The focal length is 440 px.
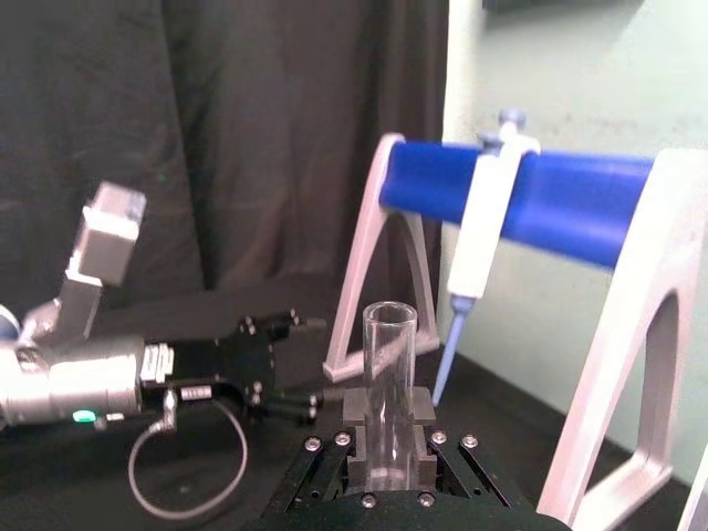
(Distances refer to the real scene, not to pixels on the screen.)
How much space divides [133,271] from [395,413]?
0.658 meters

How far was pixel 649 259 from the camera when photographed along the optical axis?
24.5cm

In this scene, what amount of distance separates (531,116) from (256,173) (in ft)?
1.576

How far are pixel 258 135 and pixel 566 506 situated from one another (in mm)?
663

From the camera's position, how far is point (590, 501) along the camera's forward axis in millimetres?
345

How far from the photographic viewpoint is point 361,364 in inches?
21.13

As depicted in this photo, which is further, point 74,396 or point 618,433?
point 618,433

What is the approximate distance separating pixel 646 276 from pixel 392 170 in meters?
0.269

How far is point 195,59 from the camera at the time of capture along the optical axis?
0.651 metres

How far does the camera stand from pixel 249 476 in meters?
0.378

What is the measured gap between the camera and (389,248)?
937 mm

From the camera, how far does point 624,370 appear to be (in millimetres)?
259

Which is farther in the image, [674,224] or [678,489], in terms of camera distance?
[678,489]

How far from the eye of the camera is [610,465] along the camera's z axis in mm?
398

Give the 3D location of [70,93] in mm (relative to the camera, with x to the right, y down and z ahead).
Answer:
(-378, -231, 576)

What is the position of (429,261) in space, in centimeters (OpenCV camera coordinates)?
(16.3, -1.0, 93.5)

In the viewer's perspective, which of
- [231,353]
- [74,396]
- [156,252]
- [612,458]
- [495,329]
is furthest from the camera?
[495,329]

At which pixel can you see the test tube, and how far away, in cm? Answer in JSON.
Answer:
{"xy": [388, 387], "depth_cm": 14.1}
